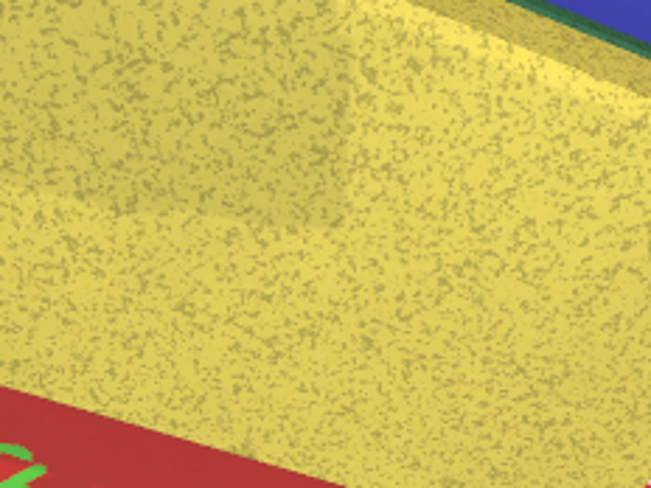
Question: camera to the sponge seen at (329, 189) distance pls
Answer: approximately 117 millimeters

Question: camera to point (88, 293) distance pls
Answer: approximately 127 millimeters

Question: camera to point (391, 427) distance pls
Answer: approximately 137 millimeters

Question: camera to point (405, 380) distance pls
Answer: approximately 132 millimeters

